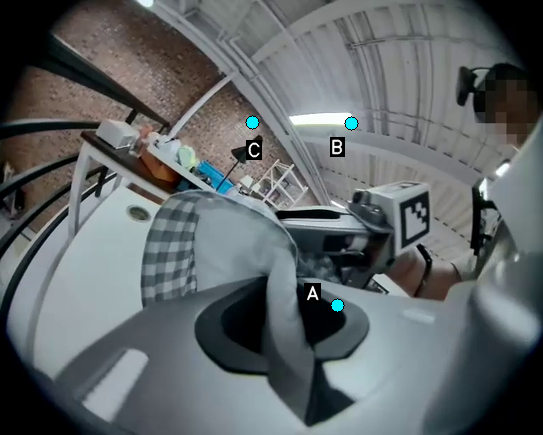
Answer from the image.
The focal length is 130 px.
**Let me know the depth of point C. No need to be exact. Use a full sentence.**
By my estimate, point C is 2.5 metres from the camera.

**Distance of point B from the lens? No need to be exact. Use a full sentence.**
The distance between the camera and point B comes out to 1.3 metres.

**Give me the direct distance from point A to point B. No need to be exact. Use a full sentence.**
Point B lies at a distance from point A of about 1.9 metres.

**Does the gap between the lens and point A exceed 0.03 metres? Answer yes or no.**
Yes

